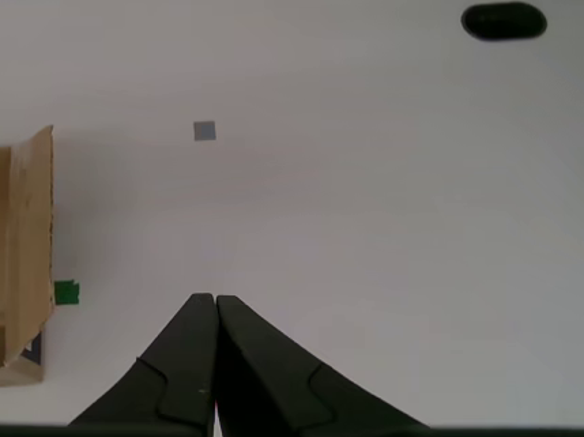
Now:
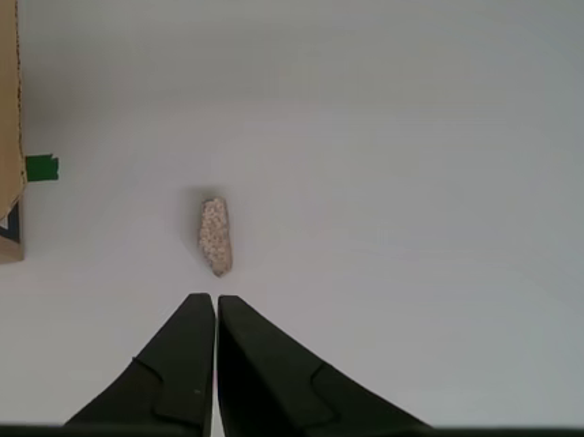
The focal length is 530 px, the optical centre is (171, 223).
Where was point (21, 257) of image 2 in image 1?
[40, 379]
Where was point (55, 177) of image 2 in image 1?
[75, 301]
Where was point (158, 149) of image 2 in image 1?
[173, 274]
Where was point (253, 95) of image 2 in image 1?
[261, 225]
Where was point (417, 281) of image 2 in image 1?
[429, 403]
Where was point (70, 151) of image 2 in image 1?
[90, 277]
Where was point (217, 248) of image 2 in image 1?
hidden
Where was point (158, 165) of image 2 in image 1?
[173, 289]
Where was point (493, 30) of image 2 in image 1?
[476, 165]
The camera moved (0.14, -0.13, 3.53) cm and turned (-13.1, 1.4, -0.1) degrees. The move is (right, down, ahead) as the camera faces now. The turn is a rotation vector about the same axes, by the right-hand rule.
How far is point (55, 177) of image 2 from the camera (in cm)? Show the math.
Same point in image 1: (75, 301)
Lens distortion: small
Corrected for the turn = (75, 301) rotated by (13.1, -1.4, 0.1) degrees = (62, 179)
Disparity in x = 62 − 55 = 7 px, too small to triangulate
Depth by eye ≈ 50.7 cm
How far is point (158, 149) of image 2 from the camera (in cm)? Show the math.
Same point in image 1: (173, 274)
Lens distortion: small
Corrected for the turn = (173, 274) rotated by (13.1, -1.4, 0.1) degrees = (160, 152)
Disparity in y = 152 − 149 = 3 px, too small to triangulate
Depth by eye ≈ 51.1 cm
